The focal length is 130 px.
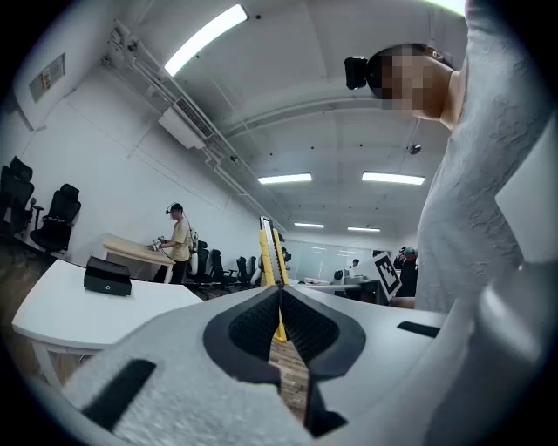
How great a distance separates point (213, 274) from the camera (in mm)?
2871

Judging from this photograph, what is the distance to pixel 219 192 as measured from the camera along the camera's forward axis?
11.143ft

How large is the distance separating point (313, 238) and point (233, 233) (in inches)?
140.53

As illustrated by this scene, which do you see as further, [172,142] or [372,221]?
[372,221]

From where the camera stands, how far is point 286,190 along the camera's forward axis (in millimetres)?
4582

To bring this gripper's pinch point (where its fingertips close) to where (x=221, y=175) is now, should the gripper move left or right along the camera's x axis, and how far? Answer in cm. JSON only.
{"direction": "left", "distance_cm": 135.2}

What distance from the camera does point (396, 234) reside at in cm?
457.2

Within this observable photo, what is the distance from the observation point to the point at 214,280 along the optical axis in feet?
8.513

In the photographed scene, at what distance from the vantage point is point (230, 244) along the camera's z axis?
3.877 metres

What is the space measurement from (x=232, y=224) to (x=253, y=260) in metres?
1.758

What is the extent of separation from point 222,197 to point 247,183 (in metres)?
0.929

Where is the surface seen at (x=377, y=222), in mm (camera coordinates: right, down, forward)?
(4356, 67, 5045)

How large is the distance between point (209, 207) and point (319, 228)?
15.301ft

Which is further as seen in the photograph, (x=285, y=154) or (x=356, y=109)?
(x=285, y=154)

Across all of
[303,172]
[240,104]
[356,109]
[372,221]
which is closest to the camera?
[356,109]

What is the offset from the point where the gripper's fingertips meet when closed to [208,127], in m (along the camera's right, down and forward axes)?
(-1.226, -1.675, 1.731)

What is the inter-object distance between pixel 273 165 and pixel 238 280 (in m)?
3.352

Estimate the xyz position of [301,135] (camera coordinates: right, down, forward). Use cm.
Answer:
(44.5, -174.5, 239.1)

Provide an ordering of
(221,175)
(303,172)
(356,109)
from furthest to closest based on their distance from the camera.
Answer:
(303,172) > (221,175) > (356,109)

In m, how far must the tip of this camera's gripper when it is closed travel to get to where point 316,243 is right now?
5.950

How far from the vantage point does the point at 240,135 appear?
260.3 centimetres

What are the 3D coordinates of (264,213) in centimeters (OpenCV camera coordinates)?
(-54.0, -26.6, 481.6)

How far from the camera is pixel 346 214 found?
5360 mm

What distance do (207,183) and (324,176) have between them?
3119 millimetres

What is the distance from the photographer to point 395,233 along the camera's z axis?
4614 mm

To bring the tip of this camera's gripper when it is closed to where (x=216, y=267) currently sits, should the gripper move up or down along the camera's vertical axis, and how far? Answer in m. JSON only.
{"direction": "down", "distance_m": 1.081}

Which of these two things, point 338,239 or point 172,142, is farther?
point 338,239
